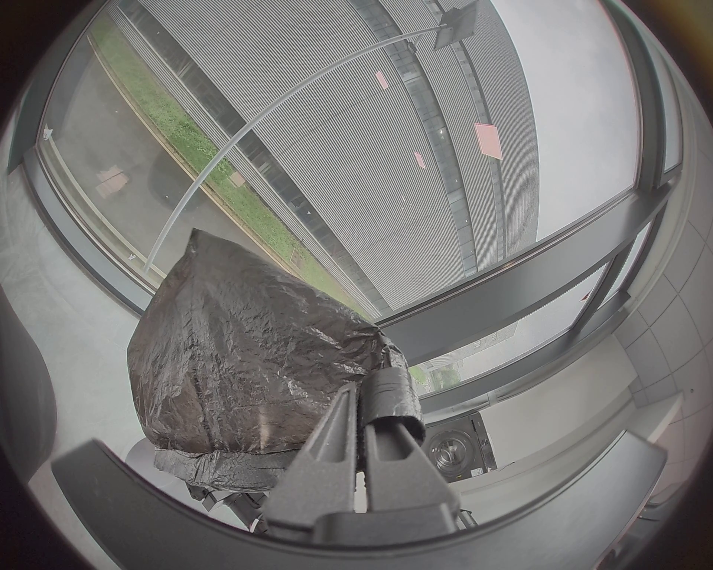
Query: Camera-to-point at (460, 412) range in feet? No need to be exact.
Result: Roughly 5 ft.
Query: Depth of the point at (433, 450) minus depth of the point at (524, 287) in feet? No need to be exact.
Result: Depth difference is 3 ft.
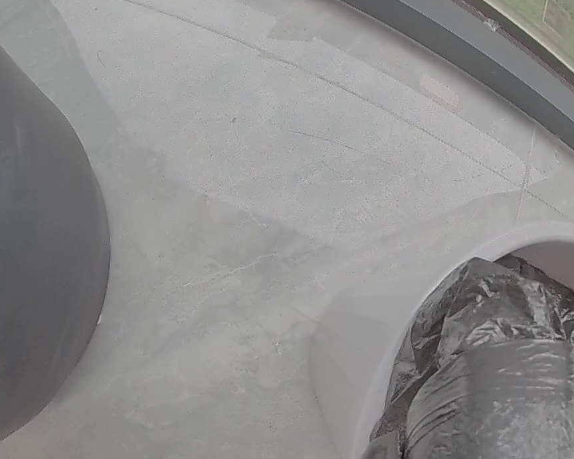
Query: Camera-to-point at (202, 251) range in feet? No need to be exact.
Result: Roughly 1 ft.
